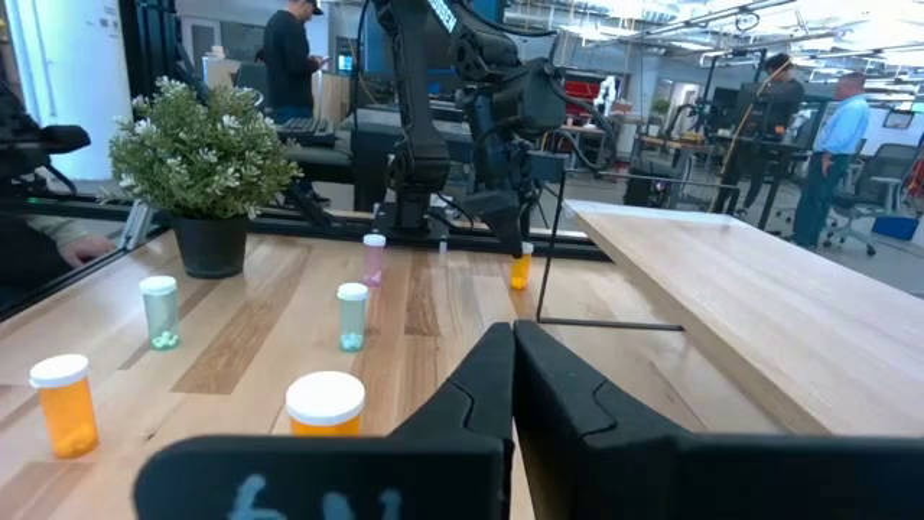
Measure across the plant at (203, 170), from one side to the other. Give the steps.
Actual size ~ 14.3 cm
Opposite edges: (197, 217), (215, 89)
Size in the image = sqrt((215 - 197)**2 + (217 - 89)**2) = 129 px
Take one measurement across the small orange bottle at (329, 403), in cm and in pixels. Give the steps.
Actual size ~ 4.3 cm
Opposite edges: (286, 403), (363, 403)
Size in the image = 363 - 286 = 77 px
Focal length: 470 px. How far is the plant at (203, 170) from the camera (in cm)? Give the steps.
Depth = focal length * actual size / size in the image = 470 * 14.3 / 129 = 52.1 cm
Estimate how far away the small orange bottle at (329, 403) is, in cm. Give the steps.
Depth = focal length * actual size / size in the image = 470 * 4.3 / 77 = 26.2 cm
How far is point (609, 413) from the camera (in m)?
0.063
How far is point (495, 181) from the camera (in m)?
0.570
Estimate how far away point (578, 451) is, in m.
0.060
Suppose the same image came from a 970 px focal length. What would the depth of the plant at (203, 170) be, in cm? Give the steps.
Depth = focal length * actual size / size in the image = 970 * 14.3 / 129 = 107.5 cm
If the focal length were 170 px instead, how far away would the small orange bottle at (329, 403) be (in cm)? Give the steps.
Depth = focal length * actual size / size in the image = 170 * 4.3 / 77 = 9.5 cm
